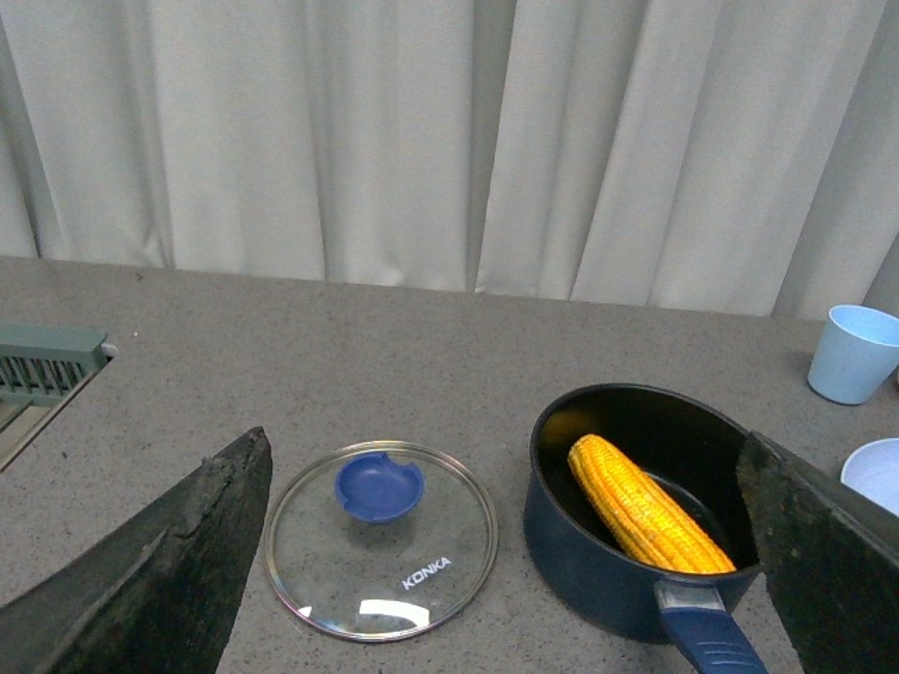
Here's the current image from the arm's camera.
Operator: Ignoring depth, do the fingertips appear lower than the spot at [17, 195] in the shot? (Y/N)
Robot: Y
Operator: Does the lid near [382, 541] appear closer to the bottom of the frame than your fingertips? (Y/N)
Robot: Y
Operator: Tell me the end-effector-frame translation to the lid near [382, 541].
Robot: 0.058 m to the left, 0.258 m down and 0.201 m forward
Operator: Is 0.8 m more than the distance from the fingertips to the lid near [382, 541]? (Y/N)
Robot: Y
